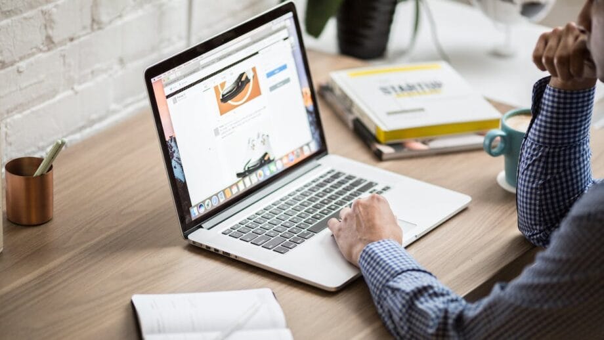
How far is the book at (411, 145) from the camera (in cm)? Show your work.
Opposite edges: (319, 94), (482, 148)
Physical span across the view ~ 27.8 cm
Span in the image = sqrt((482 - 319)**2 + (148 - 94)**2) = 172 px
Focal length ~ 1380 px
Depth = focal length * physical span / span in the image = 1380 * 27.8 / 172 = 223.0 cm
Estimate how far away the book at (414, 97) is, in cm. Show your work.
Opposite edges: (330, 73), (499, 125)
Physical span across the view ~ 29.5 cm
Span in the image = sqrt((499 - 330)**2 + (125 - 73)**2) = 177 px
Depth = focal length * physical span / span in the image = 1380 * 29.5 / 177 = 230.0 cm
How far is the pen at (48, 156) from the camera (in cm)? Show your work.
Opposite edges: (62, 138), (38, 176)
Physical span across the view ~ 6.3 cm
Span in the image = sqrt((62 - 38)**2 + (176 - 138)**2) = 45 px
Depth = focal length * physical span / span in the image = 1380 * 6.3 / 45 = 193.2 cm
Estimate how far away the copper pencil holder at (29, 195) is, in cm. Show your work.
Opposite edges: (29, 156), (29, 226)
Physical span across the view ~ 9.9 cm
Span in the image = 226 - 156 = 70 px
Depth = focal length * physical span / span in the image = 1380 * 9.9 / 70 = 195.2 cm
